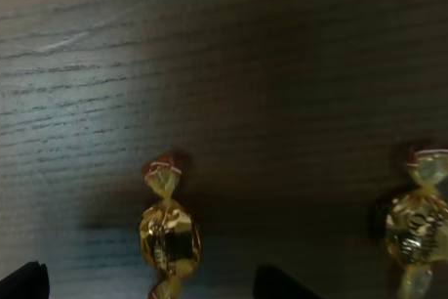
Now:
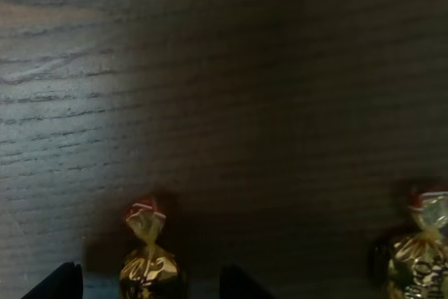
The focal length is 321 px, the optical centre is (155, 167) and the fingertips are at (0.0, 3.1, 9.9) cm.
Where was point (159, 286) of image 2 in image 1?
[175, 236]
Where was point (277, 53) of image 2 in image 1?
[285, 22]
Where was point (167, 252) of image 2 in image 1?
[182, 206]
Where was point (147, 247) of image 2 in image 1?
[164, 201]
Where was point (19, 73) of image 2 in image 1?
[49, 45]
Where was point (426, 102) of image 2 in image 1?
[425, 66]
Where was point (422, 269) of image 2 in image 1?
[417, 220]
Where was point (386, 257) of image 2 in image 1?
[384, 212]
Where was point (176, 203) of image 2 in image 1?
[190, 163]
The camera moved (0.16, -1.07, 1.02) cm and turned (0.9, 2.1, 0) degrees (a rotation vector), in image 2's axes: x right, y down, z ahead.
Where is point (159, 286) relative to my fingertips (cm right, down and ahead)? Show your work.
Match in image 1: (175, 236)
Lens distortion: small
With the camera's turn undone = (175, 236) rotated by (-0.9, -2.1, 0) degrees = (163, 241)
Parallax in y = 241 - 286 = -45 px
Pixels from centre = 241 - 167 = 74 px
Depth = (focal length × move down - pixels from centre × move ahead) / parallax = (321 × (-1.07) - 74 × 1.02) / (-45) = (-343.47 - 75.48) / (-45) = -418.95 / (-45) = 9.3 cm
Right of the camera = (x - centre x) × depth / focal length = (159 - 155) × 9.3 / 321 = 0.1 cm
Down from the camera = (y - centre y) × depth / focal length = (286 - 167) × 9.3 / 321 = 3.4 cm
Offset = (right, down, depth) - fingertips = (0.1, 3.4, 9.3) - (0.0, 3.1, 9.9) = (0.1, 0.3, -0.6) cm
If I closed now, would that point be between the fingertips? yes
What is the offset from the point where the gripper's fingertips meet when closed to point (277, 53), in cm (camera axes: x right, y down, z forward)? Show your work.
Match in image 1: (285, 22)
Lens distortion: small
With the camera's turn undone = (285, 22) rotated by (-0.9, -2.1, 0) degrees = (271, 30)
Parallax in y = 30 - 53 = -23 px
Pixels from centre = 30 - 167 = -137 px
Depth = (focal length × move down - pixels from centre × move ahead) / parallax = (321 × (-1.07) - (-137) × 1.02) / (-23) = (-343.47 - (-139.74)) / (-23) = -203.73 / (-23) = 8.9 cm
Right of the camera = (x - centre x) × depth / focal length = (277 - 155) × 8.9 / 321 = 3.4 cm
Down from the camera = (y - centre y) × depth / focal length = (53 - 167) × 8.9 / 321 = -3.2 cm
Offset = (right, down, depth) - fingertips = (3.4, -3.2, 8.9) - (0.0, 3.1, 9.9) = (3.4, -6.3, -1.0) cm
If I closed now, would that point be between the fingertips? no
